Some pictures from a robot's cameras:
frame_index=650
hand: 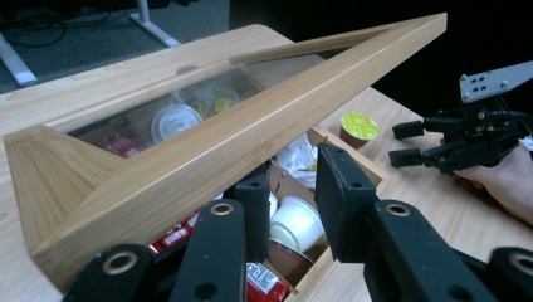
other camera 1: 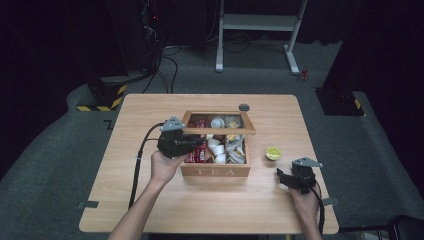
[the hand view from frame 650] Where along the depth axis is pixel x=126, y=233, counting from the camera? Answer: Roughly 6.5 cm from the viewpoint.
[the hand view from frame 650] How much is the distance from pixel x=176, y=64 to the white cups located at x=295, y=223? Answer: Close to 34.3 cm.
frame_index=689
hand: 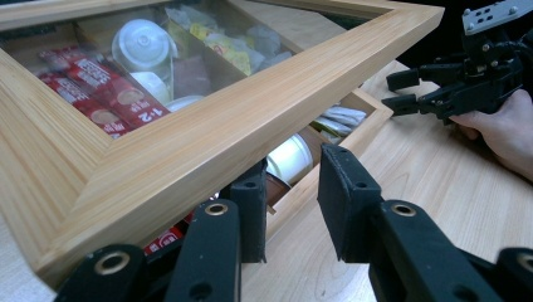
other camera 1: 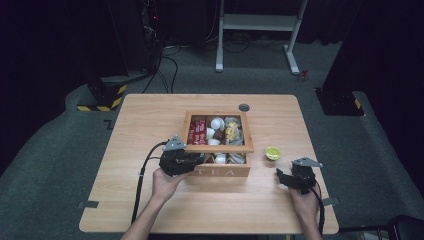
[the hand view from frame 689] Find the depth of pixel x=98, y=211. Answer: Close to 6.3 cm.
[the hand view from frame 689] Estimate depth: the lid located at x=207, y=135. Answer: Its depth is about 8.4 cm.
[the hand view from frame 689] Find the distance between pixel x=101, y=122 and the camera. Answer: The camera is 15.9 cm from pixel x=101, y=122.
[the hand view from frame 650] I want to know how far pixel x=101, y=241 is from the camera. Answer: Maybe 6.1 cm.
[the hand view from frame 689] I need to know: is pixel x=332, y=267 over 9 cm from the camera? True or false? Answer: true
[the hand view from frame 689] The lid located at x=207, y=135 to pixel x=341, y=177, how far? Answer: I get 4.2 cm.
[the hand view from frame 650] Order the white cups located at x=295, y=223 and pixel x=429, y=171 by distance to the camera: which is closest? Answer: The nearer one is the white cups located at x=295, y=223.
